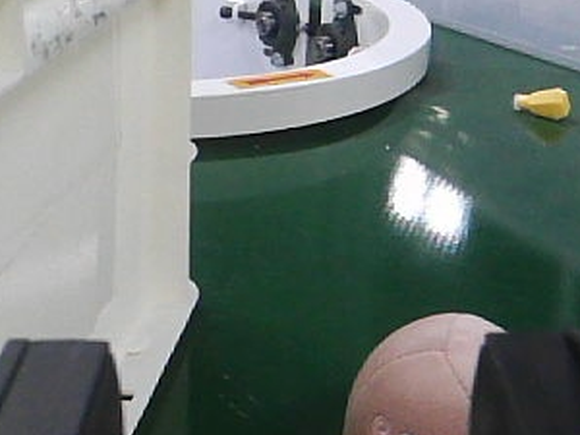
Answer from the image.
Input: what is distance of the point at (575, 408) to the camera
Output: approx. 10.0 cm
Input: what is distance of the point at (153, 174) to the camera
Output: approx. 40.8 cm
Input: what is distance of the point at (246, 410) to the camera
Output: approx. 38.9 cm
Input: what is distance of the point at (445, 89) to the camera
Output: approx. 82.2 cm
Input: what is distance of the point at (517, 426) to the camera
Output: approx. 9.9 cm
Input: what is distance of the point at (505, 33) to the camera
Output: approx. 98.7 cm
